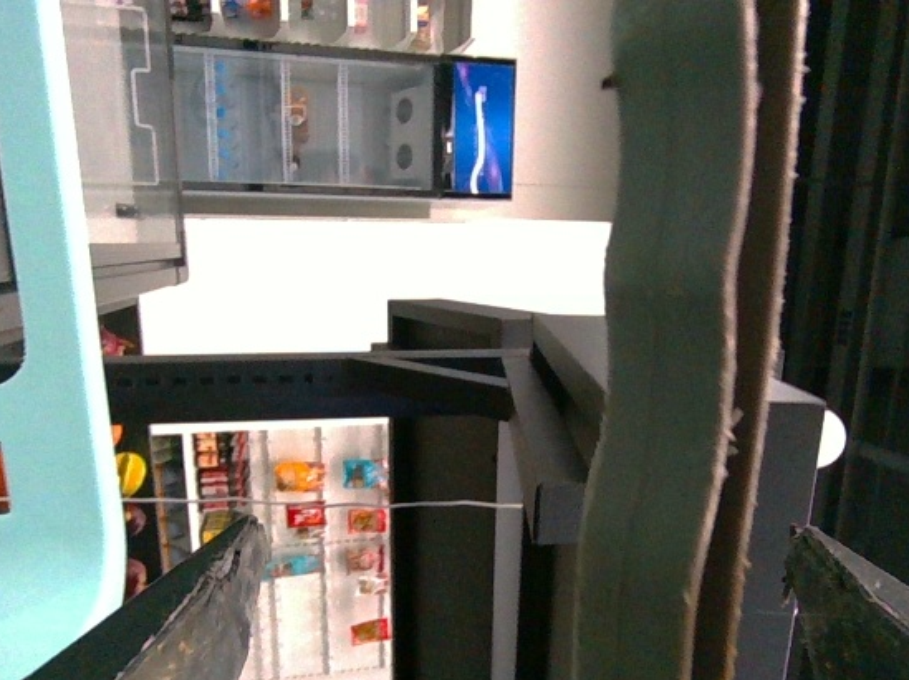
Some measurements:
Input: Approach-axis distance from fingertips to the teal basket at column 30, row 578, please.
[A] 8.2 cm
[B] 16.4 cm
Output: [A] 8.2 cm
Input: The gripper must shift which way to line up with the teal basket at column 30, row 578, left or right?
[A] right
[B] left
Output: [B] left
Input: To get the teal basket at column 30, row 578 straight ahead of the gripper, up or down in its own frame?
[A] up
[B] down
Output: [B] down
